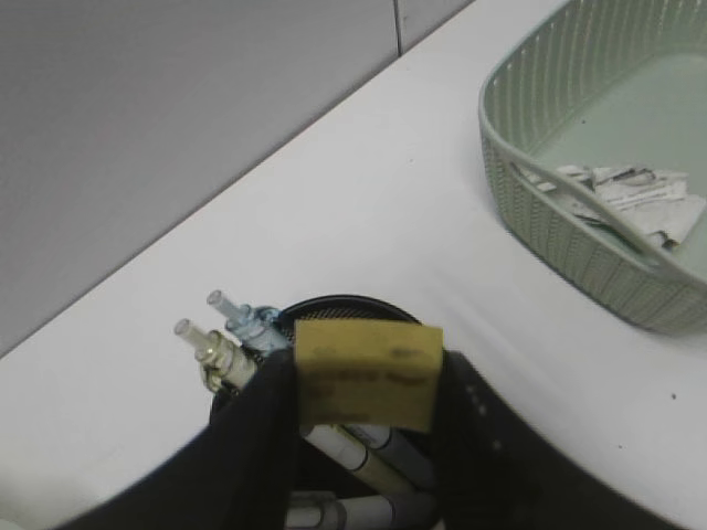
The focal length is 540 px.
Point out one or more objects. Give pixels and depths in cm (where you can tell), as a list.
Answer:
- black mesh pen holder [344,304]
- waste paper [630,193]: 27.7 cm
- tan eraser [370,353]: 11.1 cm

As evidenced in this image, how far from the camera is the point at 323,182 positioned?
13.23 inches

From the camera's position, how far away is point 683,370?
0.253 metres

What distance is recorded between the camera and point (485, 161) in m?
0.253

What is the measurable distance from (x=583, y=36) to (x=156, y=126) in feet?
0.744

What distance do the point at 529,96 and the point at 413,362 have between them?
213 mm

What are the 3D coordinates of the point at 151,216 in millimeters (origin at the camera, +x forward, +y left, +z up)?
(323, 120, 16)

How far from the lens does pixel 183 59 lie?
27.1 cm

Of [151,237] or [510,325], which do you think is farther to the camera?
[151,237]

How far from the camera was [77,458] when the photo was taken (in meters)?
0.279

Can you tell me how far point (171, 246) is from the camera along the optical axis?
0.331 metres

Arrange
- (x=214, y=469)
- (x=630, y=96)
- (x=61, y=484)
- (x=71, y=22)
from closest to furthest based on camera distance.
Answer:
(x=214, y=469) < (x=71, y=22) < (x=61, y=484) < (x=630, y=96)

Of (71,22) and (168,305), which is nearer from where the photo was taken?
(71,22)

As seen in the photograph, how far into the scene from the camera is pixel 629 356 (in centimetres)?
26.0

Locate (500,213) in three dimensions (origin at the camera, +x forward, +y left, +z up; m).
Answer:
(0.284, -0.077, 0.016)

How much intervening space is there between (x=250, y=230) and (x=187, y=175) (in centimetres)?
4.9

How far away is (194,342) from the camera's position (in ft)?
0.545

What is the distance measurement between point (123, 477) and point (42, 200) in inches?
5.61
